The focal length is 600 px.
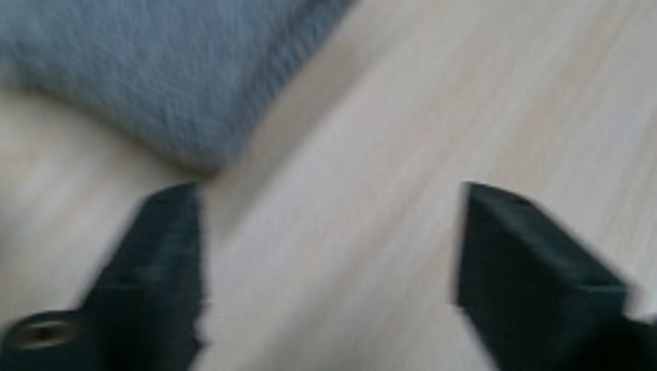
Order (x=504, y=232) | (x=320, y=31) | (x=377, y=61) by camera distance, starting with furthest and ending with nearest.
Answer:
(x=377, y=61)
(x=320, y=31)
(x=504, y=232)

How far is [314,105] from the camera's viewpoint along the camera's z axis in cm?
17.4

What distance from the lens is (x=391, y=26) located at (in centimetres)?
19.4

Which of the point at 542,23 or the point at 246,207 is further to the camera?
the point at 542,23

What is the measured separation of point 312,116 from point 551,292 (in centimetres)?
10.7

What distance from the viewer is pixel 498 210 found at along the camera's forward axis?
9.0 cm

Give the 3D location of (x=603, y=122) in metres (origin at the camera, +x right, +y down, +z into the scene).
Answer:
(0.080, -0.019, 0.182)

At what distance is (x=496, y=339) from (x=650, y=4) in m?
0.17

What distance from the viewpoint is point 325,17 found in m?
0.16

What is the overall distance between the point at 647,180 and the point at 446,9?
0.08m

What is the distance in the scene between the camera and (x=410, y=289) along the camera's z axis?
14.7cm

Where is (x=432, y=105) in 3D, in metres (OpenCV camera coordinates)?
(0.030, -0.023, 0.178)

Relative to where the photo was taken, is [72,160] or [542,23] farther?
[542,23]

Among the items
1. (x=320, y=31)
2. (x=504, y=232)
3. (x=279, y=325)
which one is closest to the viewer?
(x=504, y=232)

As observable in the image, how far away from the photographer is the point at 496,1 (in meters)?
0.21

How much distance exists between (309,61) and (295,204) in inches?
1.98

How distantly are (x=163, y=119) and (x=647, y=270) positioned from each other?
127 millimetres

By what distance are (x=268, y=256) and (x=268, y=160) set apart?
29mm

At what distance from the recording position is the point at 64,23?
14.5 centimetres

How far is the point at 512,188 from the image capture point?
0.17 m

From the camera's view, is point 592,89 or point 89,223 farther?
point 592,89

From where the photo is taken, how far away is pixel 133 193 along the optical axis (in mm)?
152

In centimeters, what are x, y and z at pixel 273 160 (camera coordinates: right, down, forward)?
(-1.5, -0.7, 16.2)
